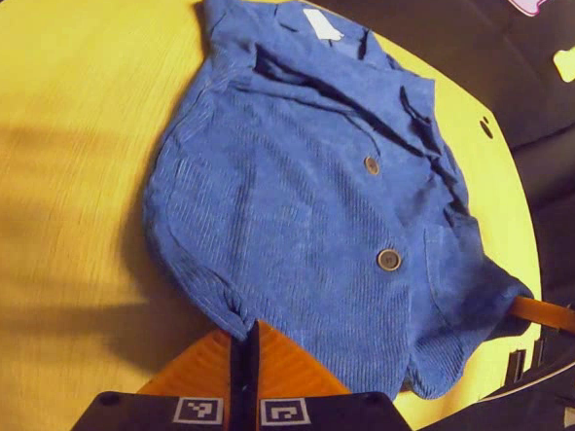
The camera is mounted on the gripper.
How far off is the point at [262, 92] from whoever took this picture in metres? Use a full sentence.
The camera is separated from the point at [262, 92] by 0.278 meters.
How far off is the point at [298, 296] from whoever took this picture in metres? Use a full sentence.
The camera is separated from the point at [298, 296] by 0.215 meters.
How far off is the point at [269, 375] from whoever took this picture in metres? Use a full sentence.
The camera is separated from the point at [269, 375] by 0.094 meters.
